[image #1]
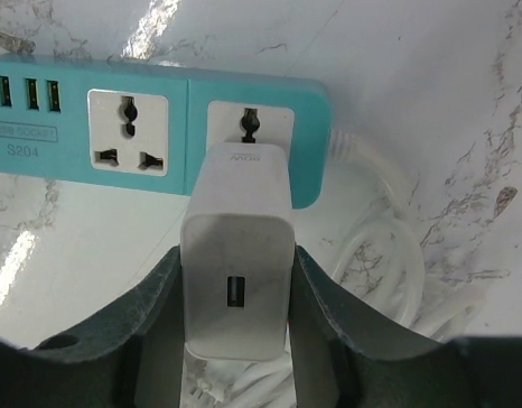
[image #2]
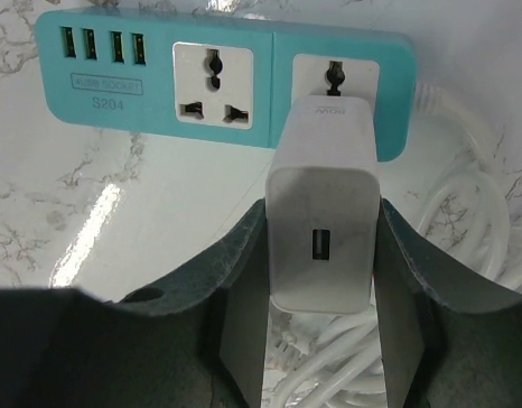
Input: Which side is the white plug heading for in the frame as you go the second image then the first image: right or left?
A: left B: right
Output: A
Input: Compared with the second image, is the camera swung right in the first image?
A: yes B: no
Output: A
